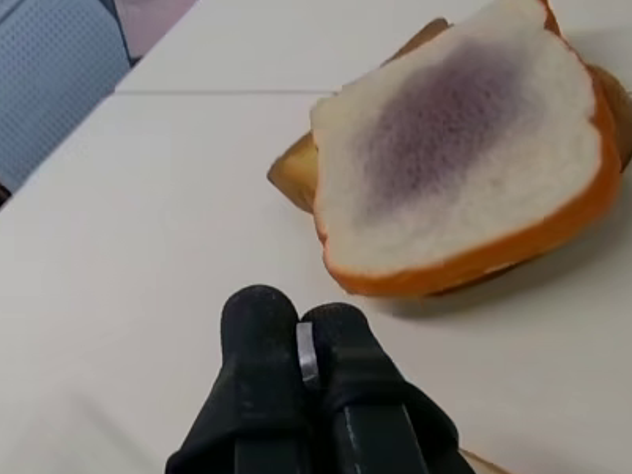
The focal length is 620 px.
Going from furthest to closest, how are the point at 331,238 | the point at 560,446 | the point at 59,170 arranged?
the point at 59,170, the point at 331,238, the point at 560,446

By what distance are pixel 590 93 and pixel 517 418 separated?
0.11 meters

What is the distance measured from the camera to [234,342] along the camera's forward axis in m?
0.08

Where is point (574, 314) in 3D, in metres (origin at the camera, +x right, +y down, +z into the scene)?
(0.077, 0.024, 0.196)

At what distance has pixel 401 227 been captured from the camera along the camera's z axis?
218mm

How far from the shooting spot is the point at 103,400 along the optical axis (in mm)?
289

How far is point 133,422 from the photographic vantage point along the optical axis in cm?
26.6

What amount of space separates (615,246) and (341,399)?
16.4 centimetres

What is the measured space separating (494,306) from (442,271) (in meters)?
0.03

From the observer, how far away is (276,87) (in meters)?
0.43

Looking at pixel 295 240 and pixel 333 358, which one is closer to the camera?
pixel 333 358

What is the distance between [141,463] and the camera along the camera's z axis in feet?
0.81

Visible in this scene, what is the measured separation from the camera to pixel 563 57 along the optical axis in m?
0.23

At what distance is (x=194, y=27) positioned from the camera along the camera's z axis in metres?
0.66

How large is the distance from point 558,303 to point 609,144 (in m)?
0.05

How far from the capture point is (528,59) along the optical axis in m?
0.24

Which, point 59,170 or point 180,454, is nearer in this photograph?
point 180,454

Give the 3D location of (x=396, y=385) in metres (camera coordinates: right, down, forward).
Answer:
(0.009, 0.017, 0.071)

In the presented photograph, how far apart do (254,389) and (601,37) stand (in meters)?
0.27

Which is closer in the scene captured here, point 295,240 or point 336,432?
point 336,432

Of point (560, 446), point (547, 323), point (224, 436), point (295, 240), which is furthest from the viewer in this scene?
point (295, 240)

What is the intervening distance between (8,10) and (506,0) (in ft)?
4.57

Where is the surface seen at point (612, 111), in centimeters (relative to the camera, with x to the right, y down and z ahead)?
(9.5, -4.0, 21.8)
